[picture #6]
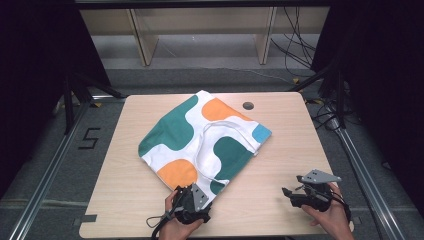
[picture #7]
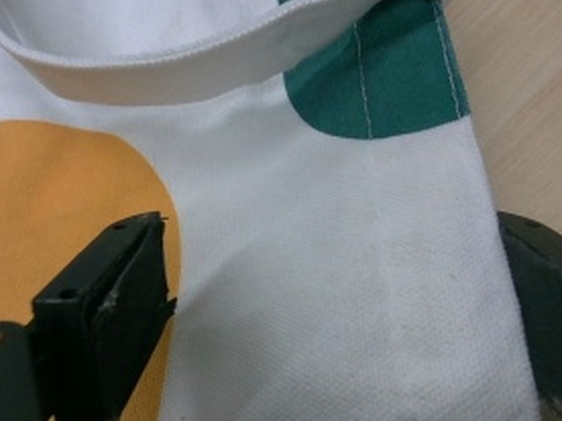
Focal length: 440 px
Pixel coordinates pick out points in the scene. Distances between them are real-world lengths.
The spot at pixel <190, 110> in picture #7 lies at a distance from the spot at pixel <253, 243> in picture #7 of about 0.05 m.
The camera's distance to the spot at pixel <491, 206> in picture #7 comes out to 0.09 m.
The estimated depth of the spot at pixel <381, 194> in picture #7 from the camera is 0.10 m.
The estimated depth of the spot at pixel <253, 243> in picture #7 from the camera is 0.11 m.
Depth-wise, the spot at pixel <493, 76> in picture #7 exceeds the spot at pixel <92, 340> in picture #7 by 0.07 m.
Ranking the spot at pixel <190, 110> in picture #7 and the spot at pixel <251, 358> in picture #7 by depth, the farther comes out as the spot at pixel <190, 110> in picture #7.
